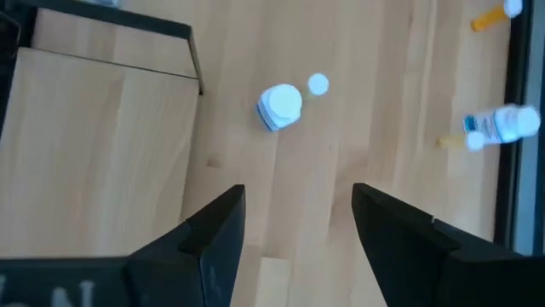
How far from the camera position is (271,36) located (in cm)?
39.9

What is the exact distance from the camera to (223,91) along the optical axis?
1.258 ft

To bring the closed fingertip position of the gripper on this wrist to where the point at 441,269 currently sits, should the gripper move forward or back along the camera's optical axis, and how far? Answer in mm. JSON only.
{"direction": "back", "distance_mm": 51}

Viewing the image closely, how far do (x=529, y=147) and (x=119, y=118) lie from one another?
0.617 m

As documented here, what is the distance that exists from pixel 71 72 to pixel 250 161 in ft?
0.778

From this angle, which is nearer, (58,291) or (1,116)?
(58,291)

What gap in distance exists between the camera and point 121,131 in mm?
315

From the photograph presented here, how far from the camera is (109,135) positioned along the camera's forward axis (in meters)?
0.313

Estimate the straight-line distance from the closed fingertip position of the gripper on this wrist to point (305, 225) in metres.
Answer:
0.299

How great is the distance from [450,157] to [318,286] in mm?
295

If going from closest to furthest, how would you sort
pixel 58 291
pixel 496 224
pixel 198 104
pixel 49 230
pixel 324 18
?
pixel 58 291
pixel 49 230
pixel 198 104
pixel 324 18
pixel 496 224

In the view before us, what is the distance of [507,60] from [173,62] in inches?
21.80

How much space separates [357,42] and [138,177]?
36.5cm

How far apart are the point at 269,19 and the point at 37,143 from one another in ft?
1.084

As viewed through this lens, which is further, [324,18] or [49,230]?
[324,18]

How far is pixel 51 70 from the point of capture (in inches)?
12.03

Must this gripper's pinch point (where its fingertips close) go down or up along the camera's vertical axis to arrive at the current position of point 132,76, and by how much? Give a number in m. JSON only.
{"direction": "up", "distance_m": 0.107}

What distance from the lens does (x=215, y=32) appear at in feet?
1.263

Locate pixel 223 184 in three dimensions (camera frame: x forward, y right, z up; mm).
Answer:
(376, -65, -45)

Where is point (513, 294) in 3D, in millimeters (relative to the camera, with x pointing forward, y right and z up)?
(43, 38, -23)

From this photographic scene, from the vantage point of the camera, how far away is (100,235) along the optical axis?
30.5 cm

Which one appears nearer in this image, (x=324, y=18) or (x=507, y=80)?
(x=324, y=18)

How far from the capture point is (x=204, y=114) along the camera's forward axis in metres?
0.377

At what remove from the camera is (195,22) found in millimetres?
381

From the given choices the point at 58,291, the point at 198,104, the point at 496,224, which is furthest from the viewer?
the point at 496,224

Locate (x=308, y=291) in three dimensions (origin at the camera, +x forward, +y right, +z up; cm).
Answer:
(38.7, 5.3, -19.7)

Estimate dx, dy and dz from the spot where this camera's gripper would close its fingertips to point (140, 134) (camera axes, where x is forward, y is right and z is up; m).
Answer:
(0.210, -0.163, 0.039)
